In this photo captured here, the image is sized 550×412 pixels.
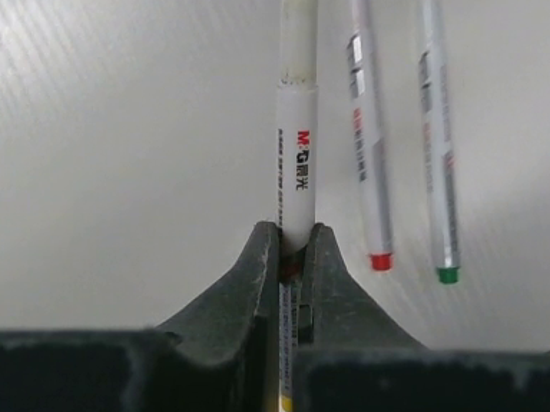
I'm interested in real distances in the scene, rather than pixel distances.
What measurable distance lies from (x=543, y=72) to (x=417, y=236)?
9.0 cm

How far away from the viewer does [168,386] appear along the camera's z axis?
46 mm

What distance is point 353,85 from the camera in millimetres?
225

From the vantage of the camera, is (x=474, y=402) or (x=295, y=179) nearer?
(x=474, y=402)

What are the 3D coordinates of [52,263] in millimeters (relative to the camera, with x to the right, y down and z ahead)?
(-88, 23, 232)

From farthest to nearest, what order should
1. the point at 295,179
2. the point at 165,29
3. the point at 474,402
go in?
the point at 165,29 > the point at 295,179 > the point at 474,402

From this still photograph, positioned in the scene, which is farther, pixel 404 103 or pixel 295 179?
pixel 404 103

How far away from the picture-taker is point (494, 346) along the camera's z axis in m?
0.246

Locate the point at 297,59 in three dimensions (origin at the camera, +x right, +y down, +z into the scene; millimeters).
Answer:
(5, -34, 126)

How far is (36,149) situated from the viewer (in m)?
0.225

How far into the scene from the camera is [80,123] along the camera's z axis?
22.4cm

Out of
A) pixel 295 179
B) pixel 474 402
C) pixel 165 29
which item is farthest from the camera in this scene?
pixel 165 29

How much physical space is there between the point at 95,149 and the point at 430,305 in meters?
0.154

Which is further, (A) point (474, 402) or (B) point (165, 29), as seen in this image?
(B) point (165, 29)

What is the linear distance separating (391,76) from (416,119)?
0.068ft

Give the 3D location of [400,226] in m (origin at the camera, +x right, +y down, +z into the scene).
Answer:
(0.054, 0.009, 0.236)

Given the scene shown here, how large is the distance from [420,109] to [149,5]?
11.7cm

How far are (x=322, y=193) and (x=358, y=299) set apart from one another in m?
0.134

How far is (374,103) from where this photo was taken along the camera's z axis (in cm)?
22.4

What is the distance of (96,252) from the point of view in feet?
0.762

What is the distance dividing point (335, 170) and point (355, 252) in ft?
0.117

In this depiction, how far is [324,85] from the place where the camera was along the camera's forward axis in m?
0.226

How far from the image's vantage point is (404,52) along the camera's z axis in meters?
0.225
